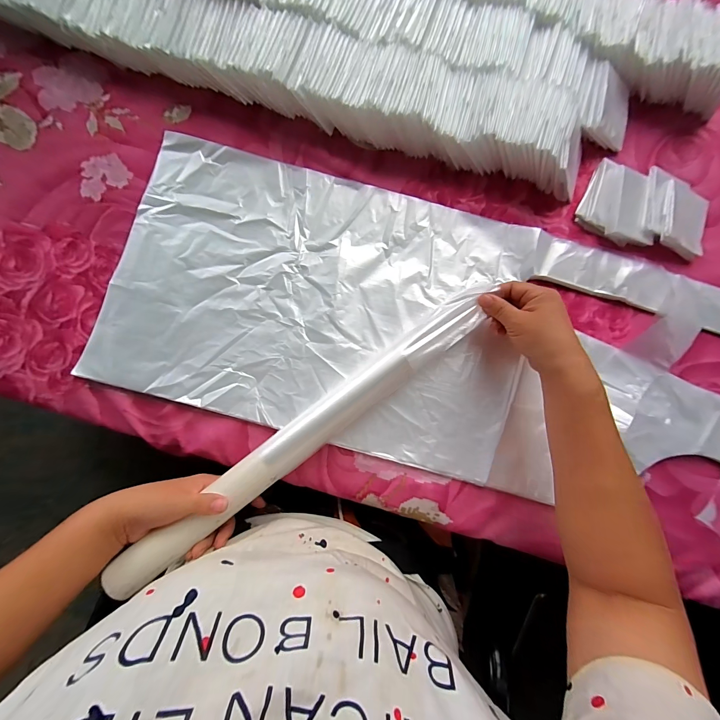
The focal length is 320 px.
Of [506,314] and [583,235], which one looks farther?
[583,235]

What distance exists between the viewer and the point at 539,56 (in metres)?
0.373

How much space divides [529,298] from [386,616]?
11.96 inches

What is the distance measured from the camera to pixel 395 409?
364 millimetres

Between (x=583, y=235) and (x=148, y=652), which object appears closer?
(x=148, y=652)

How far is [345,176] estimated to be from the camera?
0.393 m

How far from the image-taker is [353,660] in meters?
0.189

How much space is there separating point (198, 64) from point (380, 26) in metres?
0.213

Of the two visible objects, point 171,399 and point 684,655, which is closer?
point 684,655

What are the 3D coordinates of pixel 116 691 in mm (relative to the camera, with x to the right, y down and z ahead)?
(-120, 163, 157)

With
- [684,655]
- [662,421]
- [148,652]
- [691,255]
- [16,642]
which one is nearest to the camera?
[148,652]

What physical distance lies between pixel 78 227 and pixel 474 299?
1.547 feet

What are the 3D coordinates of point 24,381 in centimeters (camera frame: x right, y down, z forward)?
(-37.8, 2.5, 36.0)

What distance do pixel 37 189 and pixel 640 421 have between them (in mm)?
753

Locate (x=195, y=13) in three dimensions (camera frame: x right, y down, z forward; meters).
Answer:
(-0.188, -0.397, 0.365)

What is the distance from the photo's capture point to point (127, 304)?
36.4 cm

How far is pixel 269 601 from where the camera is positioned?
0.694ft

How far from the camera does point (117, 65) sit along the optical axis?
0.392 metres

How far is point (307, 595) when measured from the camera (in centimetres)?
22.1

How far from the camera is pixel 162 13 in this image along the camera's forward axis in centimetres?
36.7

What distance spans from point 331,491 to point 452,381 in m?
0.189

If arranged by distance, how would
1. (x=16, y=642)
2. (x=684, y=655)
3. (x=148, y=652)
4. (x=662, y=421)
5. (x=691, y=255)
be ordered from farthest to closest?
(x=691, y=255) > (x=662, y=421) > (x=16, y=642) > (x=684, y=655) > (x=148, y=652)

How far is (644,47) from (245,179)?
0.495 metres
